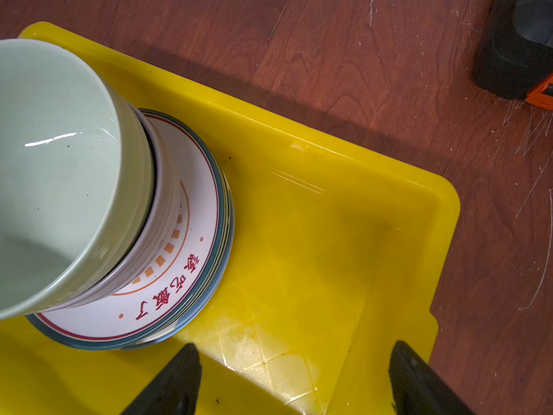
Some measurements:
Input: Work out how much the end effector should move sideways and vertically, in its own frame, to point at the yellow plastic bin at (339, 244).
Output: 47 mm right, 55 mm down
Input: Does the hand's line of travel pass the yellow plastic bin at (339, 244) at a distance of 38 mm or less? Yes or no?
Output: No
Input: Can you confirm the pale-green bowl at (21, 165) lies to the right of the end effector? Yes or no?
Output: No
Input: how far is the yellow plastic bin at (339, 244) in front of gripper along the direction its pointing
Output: 150 mm
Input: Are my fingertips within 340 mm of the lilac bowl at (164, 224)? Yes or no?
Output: Yes
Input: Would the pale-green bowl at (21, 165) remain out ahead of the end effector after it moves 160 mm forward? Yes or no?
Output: No
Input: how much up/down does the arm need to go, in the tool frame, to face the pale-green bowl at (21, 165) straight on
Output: 31 mm up
